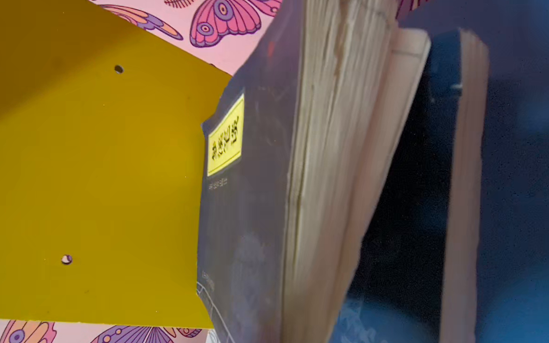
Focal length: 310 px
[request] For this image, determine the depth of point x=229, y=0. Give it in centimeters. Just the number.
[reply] 37.8
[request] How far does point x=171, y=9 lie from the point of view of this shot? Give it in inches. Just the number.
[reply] 16.4
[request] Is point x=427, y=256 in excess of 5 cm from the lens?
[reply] yes
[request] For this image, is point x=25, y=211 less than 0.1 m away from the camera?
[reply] no
